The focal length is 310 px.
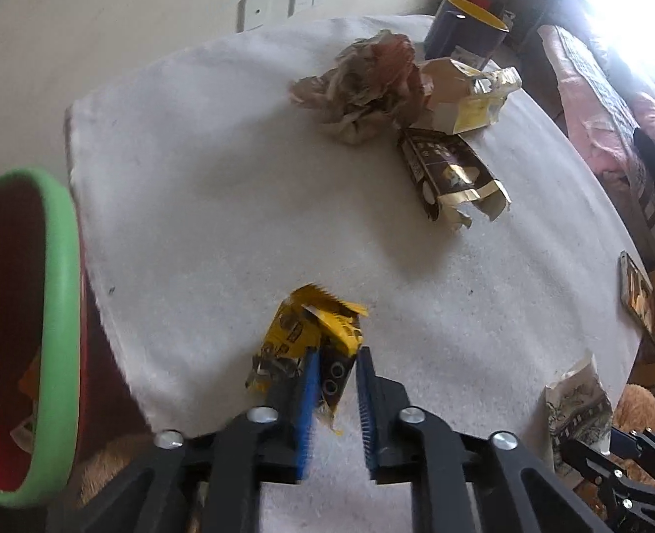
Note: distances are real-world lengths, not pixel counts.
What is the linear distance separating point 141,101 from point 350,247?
0.711 feet

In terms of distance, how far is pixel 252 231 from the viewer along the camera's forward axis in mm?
171

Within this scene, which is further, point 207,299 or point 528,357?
point 528,357

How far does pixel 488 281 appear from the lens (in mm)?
190

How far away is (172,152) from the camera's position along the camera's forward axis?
18.2cm

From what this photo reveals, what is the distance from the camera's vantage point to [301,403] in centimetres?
8.1

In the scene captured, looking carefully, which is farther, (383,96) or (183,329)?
(383,96)

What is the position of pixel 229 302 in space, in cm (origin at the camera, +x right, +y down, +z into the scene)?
(-5.2, 1.8, 15.5)

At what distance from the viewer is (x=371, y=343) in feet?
0.527

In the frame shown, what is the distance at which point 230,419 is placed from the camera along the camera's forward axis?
0.433ft

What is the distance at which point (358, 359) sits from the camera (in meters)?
0.109

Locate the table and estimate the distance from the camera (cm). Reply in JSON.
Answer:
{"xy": [217, 207], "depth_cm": 17.3}

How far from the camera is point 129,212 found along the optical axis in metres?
0.161

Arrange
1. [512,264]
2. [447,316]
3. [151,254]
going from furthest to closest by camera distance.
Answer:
[512,264]
[447,316]
[151,254]

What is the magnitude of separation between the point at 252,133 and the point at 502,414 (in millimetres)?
257

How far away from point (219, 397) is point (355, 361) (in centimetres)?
7.5

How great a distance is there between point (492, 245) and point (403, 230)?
0.245ft

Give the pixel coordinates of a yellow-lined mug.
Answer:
(467, 29)

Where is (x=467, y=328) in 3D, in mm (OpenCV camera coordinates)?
(88, 38, 174)
